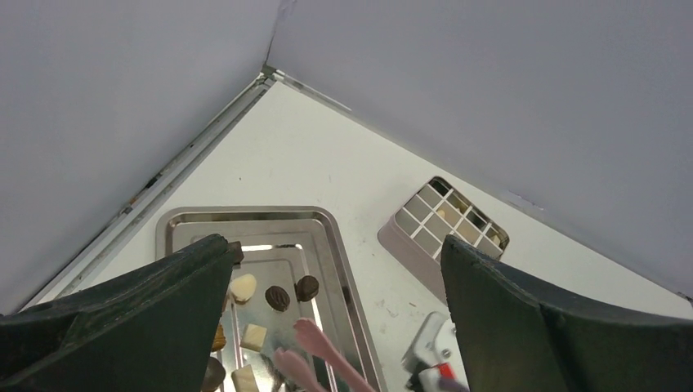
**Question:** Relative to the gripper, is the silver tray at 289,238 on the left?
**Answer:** yep

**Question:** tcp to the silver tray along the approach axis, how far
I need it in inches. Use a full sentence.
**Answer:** In the pointing direction, the distance still to close between the jaws and the silver tray is 8.3 inches.

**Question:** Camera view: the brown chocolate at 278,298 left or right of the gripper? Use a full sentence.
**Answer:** In this image, the brown chocolate at 278,298 sits on the gripper's left.

